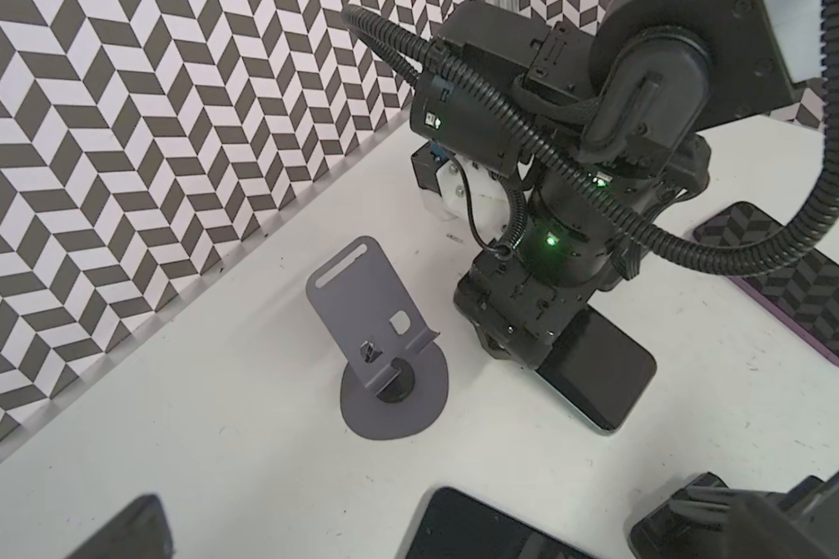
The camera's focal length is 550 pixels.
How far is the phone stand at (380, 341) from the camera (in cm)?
38.5
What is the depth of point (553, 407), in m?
0.400
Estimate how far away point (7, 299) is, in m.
0.429
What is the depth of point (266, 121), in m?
0.568
